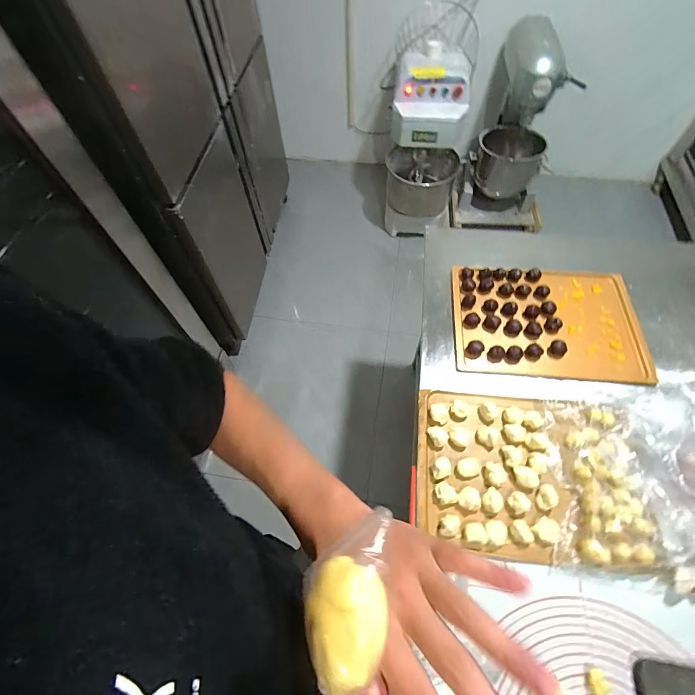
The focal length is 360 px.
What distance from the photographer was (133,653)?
0.180m

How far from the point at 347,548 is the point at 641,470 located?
728 mm

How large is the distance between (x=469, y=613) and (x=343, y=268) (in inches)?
79.08

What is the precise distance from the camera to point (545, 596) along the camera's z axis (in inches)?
24.01

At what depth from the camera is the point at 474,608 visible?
0.664 ft

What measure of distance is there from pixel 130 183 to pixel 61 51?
0.323 m

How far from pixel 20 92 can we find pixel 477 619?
1.319m

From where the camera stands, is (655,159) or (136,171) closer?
(136,171)

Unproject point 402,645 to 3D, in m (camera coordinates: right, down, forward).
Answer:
(0.031, 0.166, 0.199)

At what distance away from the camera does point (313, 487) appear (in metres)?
0.307

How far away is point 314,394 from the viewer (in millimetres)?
1629

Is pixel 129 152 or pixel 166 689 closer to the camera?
pixel 166 689

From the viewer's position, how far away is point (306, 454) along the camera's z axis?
34.1cm

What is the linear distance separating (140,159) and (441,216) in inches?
52.47

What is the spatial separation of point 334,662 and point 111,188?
1272 millimetres

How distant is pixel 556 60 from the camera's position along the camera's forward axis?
1.228m

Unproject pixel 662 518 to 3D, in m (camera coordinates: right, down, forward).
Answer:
(0.554, 0.301, 0.627)

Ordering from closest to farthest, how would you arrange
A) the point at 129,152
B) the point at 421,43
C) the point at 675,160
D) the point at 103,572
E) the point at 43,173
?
the point at 103,572
the point at 43,173
the point at 129,152
the point at 421,43
the point at 675,160

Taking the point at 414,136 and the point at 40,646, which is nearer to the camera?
the point at 40,646

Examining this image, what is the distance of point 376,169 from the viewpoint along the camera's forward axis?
2.020 m

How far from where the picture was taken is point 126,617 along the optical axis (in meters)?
0.185

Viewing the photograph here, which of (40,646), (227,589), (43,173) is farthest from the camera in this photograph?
(43,173)

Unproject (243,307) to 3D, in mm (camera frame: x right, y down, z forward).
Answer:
(-501, -192, 1722)
